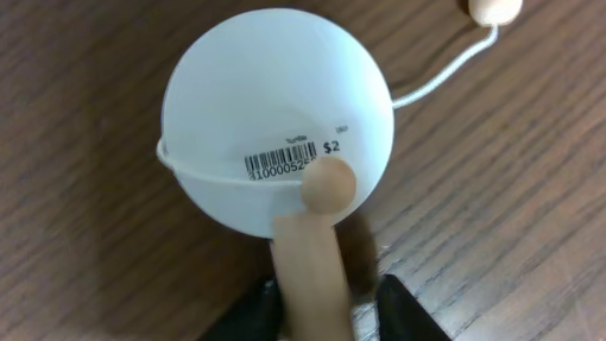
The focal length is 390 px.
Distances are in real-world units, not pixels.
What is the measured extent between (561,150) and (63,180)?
0.413ft

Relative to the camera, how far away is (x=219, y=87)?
0.084 metres

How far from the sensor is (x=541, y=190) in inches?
3.95

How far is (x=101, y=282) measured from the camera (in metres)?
0.096

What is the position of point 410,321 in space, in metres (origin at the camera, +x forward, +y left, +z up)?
(0.072, -0.020, -0.028)

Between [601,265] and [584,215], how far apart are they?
0.053 feet

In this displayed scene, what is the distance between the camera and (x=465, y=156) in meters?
0.098

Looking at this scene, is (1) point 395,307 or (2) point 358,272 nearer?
(1) point 395,307

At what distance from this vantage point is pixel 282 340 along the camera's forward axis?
0.327 ft

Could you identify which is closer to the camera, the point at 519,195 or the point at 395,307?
the point at 395,307

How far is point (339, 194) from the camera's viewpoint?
0.278 ft

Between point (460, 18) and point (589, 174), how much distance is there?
56mm

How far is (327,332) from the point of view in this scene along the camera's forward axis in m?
0.087

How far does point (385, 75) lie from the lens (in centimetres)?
9.4

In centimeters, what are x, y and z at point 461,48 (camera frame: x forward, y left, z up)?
(9.4, -4.0, 3.1)

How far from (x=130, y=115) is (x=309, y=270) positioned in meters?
0.055

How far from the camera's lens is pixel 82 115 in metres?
0.091

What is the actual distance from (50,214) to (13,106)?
0.085 ft

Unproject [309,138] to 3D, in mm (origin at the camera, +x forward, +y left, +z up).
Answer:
(86, -2, 7)

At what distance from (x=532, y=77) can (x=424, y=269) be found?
0.058 meters
